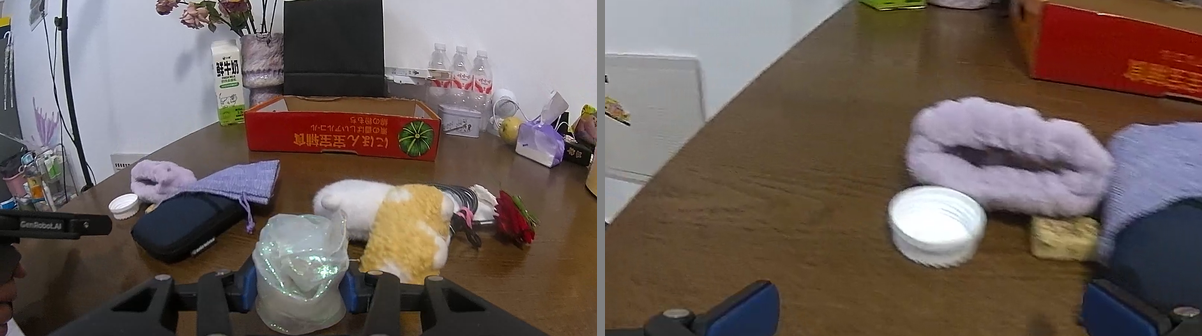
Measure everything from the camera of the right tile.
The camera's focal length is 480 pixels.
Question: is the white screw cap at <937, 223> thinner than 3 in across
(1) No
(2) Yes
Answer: (2)

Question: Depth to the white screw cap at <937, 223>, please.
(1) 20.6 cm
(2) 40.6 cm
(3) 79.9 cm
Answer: (1)

